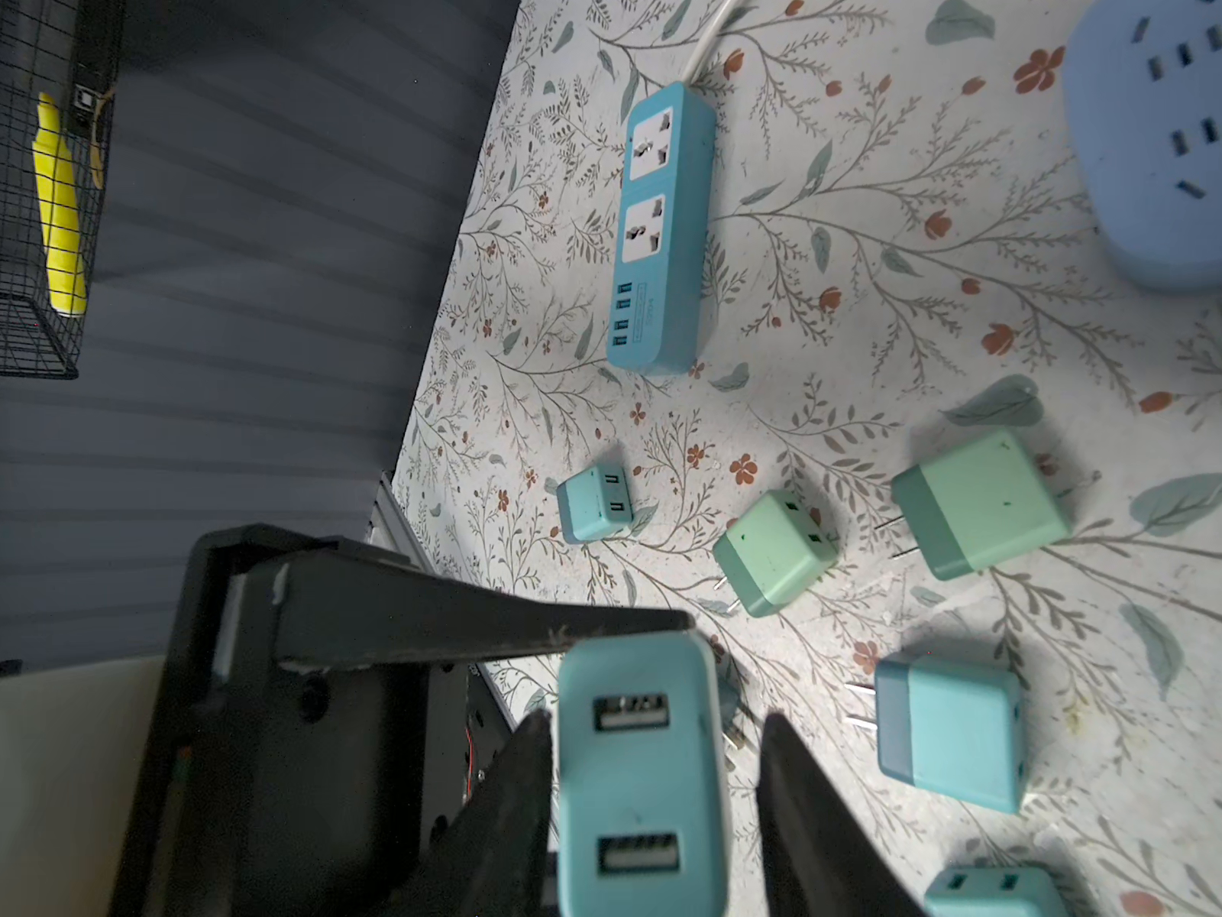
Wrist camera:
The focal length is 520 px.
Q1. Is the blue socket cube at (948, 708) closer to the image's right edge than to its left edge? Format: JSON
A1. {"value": "yes"}

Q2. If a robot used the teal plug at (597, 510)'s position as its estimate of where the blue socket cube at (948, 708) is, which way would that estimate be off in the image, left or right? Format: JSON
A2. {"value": "left"}

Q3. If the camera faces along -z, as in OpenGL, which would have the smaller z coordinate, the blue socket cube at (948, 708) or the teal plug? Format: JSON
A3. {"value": "the teal plug"}

